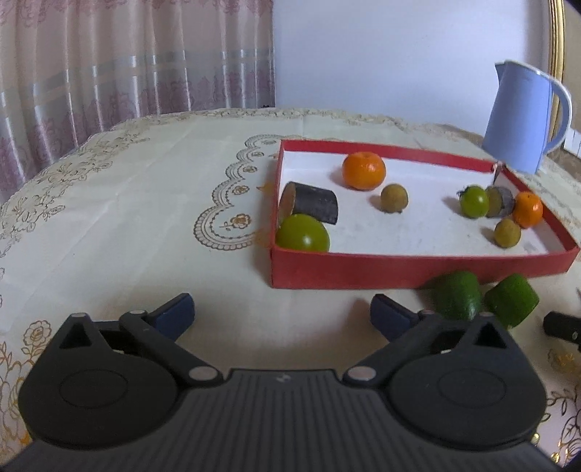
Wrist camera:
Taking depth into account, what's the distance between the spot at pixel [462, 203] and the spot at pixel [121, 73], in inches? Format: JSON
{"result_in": 35.3}
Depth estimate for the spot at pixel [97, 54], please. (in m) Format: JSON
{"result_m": 0.536}
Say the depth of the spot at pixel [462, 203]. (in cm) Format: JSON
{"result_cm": 23.8}
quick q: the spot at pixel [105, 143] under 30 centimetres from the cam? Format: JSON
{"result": false}
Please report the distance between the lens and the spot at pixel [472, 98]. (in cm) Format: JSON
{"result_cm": 83.9}
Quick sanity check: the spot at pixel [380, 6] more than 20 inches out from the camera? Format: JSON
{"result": true}
